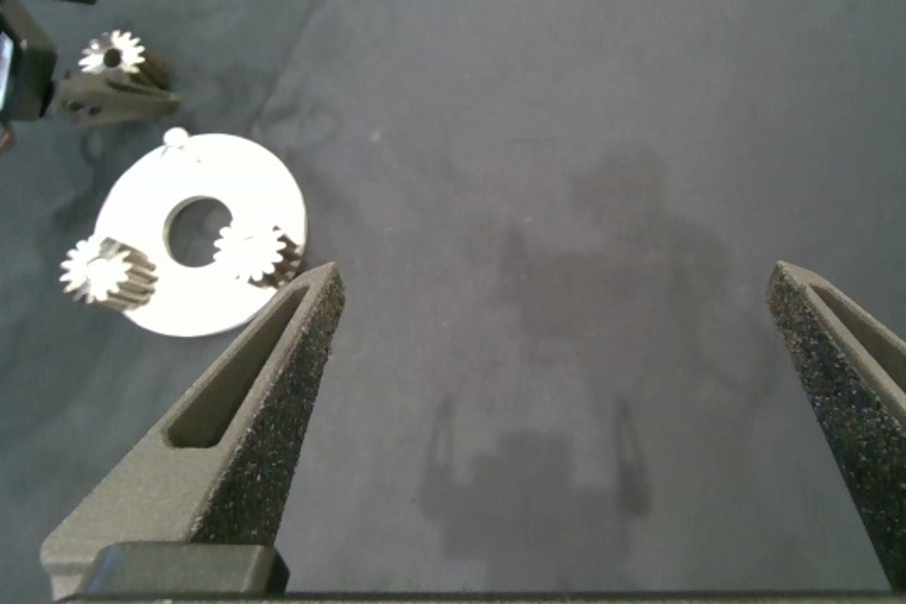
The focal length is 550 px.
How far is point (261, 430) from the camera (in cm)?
8.3
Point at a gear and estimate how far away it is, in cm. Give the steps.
Pixel: (109, 278)
Opposite edges: (101, 303), (115, 240)
Apparent span = √((115 - 101)² + (303 - 240)²) = 65 px
Physical span ≈ 4.0 cm
Distance = focal length × physical span / apparent span = 550 × 4.0 / 65 = 33.8 cm
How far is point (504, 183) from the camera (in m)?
0.37
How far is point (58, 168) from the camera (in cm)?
38.1
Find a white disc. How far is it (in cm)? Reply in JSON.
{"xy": [213, 166], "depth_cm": 36.8}
